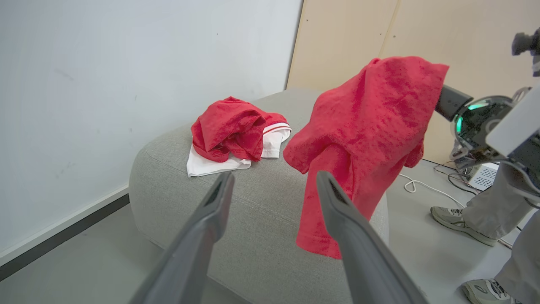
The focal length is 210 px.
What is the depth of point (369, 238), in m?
0.068
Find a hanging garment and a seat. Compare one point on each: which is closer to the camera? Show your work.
Hanging garment: at (371, 118), depth ≈ 19.0 cm
Seat: at (253, 219), depth ≈ 35.2 cm
Depths: 19.0 < 35.2
Closer to the camera: hanging garment
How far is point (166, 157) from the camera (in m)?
0.422
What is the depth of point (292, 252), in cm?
33.0
